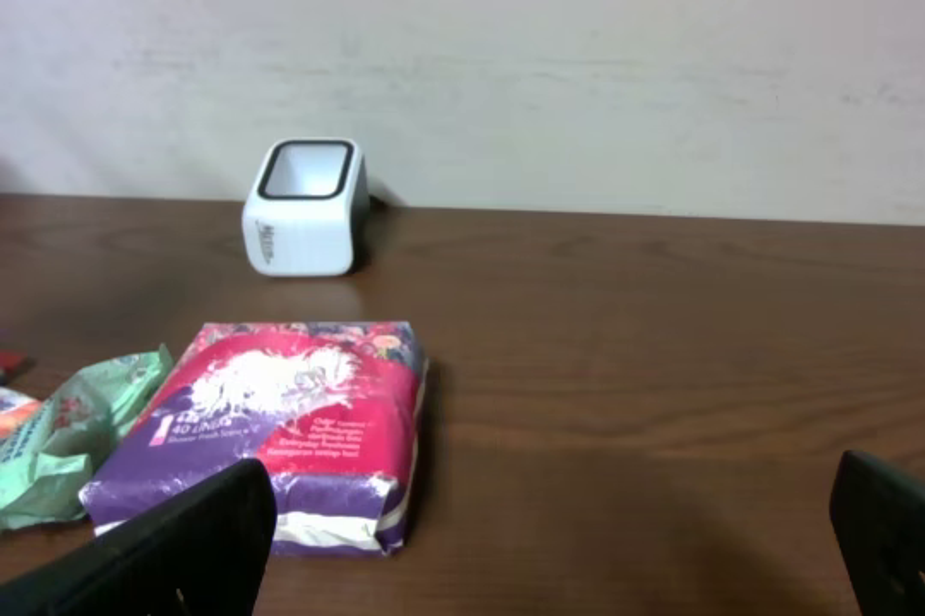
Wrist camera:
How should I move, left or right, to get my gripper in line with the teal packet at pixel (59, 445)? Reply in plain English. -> With the gripper as reference, the teal packet at pixel (59, 445) sits to the left.
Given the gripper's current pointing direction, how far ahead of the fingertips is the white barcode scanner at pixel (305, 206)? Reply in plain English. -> The approach-axis offset between the TCP and the white barcode scanner at pixel (305, 206) is 14.6 inches.
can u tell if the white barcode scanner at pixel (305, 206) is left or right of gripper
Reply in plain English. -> The side of the gripper that the white barcode scanner at pixel (305, 206) is on is the left.
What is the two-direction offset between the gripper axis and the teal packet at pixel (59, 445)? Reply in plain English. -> Aligning the claw with the teal packet at pixel (59, 445) in the gripper's frame takes 8.8 inches left and 3.7 inches down.
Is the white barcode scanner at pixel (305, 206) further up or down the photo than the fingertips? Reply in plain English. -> The white barcode scanner at pixel (305, 206) is further up in the photo.
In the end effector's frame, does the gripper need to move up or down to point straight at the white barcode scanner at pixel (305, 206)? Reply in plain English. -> For pointing at the white barcode scanner at pixel (305, 206), the required vertical shift in the gripper's frame is down.
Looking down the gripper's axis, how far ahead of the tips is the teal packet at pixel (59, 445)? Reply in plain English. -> The remaining forward travel before the fingers are even with the teal packet at pixel (59, 445) is 5.2 inches.
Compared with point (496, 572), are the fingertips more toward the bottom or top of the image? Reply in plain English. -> The fingertips are nearer the top of the image than point (496, 572).
